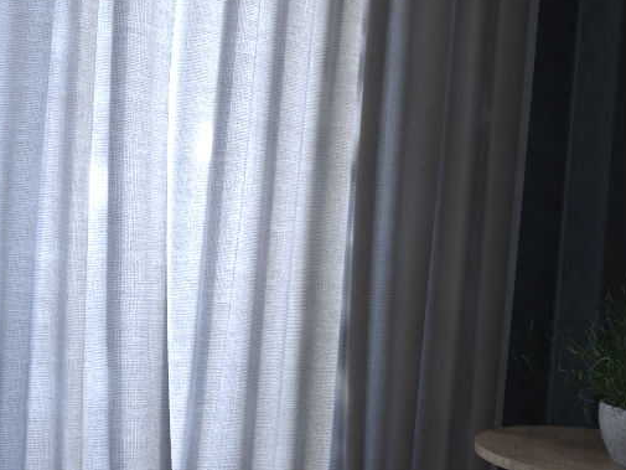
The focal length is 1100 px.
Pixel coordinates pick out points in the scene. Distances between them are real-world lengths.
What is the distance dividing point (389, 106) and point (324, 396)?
70 cm

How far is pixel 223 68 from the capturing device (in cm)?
245

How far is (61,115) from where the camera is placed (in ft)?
7.65

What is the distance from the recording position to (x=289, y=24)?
251cm

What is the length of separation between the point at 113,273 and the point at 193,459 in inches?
18.0

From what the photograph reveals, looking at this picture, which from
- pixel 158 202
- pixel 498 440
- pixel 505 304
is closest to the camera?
pixel 498 440

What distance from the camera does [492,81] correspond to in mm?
2750

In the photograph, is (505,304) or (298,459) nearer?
(298,459)

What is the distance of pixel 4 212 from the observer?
90.6 inches

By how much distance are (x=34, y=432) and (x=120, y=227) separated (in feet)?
1.53

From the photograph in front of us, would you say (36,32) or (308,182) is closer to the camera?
(36,32)

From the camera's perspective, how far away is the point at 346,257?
2.62 metres

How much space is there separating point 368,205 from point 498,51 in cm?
52

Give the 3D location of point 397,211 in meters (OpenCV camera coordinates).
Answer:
(0.21, -0.06, 2.67)

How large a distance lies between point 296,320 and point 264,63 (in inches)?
23.7

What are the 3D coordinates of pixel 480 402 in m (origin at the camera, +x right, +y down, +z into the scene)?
(0.41, 0.41, 2.72)

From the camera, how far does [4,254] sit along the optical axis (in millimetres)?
2291

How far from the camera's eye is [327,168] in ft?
8.39

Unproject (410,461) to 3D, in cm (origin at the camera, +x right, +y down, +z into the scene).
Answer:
(24, 54, 265)

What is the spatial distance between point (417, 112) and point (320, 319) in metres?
0.55

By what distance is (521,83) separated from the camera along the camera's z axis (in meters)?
2.75

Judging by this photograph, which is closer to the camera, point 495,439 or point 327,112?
point 495,439

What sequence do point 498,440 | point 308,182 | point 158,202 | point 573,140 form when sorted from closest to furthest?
point 498,440 → point 158,202 → point 308,182 → point 573,140
